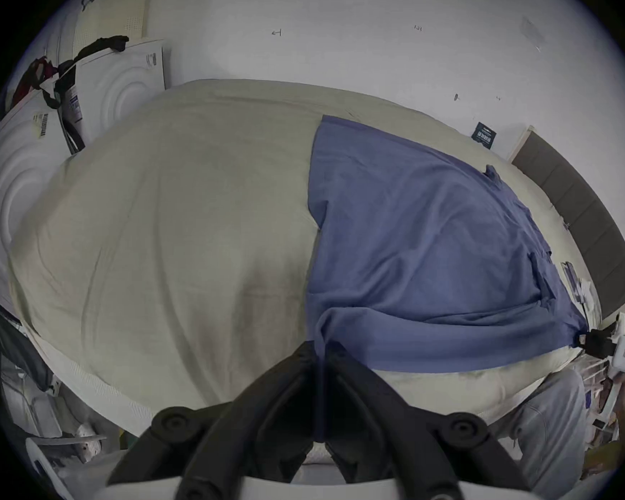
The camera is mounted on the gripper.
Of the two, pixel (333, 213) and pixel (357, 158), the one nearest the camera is pixel (333, 213).
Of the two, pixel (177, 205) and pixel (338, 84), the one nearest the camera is pixel (177, 205).
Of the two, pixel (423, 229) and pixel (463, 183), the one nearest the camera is pixel (423, 229).
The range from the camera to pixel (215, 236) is seven inches.
